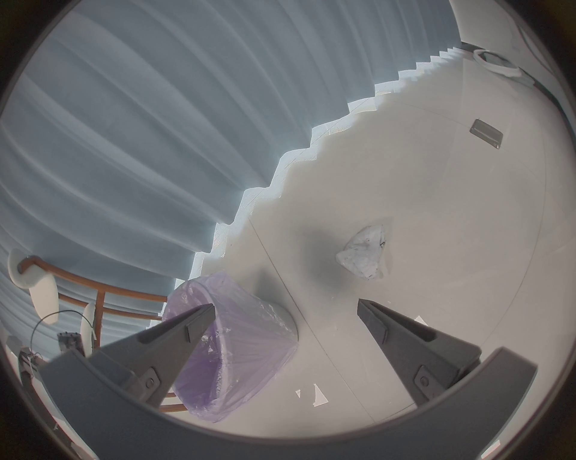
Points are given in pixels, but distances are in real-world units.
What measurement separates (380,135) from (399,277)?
43.4 cm

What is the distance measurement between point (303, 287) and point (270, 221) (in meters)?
0.248

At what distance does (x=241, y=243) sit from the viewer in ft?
1.833

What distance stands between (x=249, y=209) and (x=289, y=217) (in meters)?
0.207

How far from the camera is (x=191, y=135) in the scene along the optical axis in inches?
14.59

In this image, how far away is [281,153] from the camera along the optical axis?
0.576m

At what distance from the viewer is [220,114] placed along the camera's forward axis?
1.106ft

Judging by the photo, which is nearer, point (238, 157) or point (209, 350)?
point (209, 350)

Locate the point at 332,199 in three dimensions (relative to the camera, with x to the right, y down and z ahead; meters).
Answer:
(0.128, -0.086, 0.425)

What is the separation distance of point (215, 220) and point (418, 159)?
72.1 centimetres

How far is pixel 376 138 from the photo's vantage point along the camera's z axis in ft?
1.360

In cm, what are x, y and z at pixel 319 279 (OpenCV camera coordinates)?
(7.9, 11.9, 36.1)

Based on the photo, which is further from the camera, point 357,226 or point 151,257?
point 151,257

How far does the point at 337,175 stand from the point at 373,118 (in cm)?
29.5

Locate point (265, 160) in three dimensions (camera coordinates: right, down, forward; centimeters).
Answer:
(-7.2, -23.8, 49.8)

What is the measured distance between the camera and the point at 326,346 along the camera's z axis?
0.949ft

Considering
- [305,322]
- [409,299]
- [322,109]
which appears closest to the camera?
[409,299]

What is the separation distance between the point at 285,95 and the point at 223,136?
0.224 metres

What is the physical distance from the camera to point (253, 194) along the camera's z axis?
0.626 metres

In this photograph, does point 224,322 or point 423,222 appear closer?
point 224,322

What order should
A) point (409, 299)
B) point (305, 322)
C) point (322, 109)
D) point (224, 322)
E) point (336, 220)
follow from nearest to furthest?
1. point (224, 322)
2. point (409, 299)
3. point (305, 322)
4. point (336, 220)
5. point (322, 109)

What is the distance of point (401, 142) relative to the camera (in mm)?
361

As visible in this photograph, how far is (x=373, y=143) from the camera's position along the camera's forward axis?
0.415 metres
